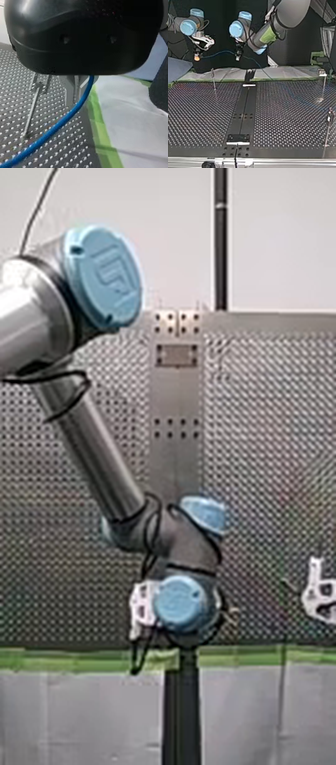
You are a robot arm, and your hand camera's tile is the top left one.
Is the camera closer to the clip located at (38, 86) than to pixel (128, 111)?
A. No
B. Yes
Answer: B
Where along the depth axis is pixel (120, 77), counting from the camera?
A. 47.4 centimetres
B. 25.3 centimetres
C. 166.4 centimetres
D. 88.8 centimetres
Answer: D
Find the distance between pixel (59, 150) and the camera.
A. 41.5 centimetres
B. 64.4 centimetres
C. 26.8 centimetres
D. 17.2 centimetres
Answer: A
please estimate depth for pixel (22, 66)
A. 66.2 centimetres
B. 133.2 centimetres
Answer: A
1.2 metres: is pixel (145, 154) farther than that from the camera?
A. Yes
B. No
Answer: B
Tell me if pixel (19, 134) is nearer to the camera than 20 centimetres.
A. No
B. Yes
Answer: A
